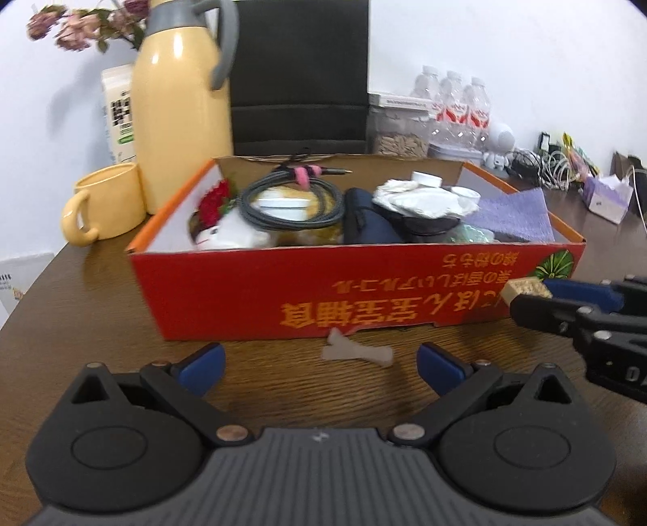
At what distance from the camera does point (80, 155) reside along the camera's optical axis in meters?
0.492

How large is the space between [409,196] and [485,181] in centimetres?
16.3

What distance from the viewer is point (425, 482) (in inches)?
1.71

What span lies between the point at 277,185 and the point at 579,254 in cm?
27.4

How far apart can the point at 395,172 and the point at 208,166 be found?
0.226 meters

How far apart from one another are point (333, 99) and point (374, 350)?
1.392 feet

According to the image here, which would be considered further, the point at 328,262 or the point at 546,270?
the point at 546,270

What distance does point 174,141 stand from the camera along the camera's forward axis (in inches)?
12.24

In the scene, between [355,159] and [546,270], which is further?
[355,159]

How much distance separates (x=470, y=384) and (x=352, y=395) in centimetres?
9.2

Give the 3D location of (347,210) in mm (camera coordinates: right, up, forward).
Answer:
(21, 49, 244)

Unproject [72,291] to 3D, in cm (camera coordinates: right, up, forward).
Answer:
(-25.0, -2.2, 22.7)

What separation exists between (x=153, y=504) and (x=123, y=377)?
0.200 feet

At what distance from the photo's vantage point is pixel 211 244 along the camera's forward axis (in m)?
0.222

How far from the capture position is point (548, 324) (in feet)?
0.400

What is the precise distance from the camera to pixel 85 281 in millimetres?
243

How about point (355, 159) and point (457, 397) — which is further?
point (355, 159)

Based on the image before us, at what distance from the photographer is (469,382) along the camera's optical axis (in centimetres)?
8.0

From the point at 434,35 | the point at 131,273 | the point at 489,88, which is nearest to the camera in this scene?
the point at 131,273

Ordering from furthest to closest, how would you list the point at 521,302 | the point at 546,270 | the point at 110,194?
the point at 110,194 > the point at 546,270 > the point at 521,302

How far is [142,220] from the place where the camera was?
351mm

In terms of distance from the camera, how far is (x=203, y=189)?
27.6cm

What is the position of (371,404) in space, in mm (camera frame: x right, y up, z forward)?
(27, -74, 153)
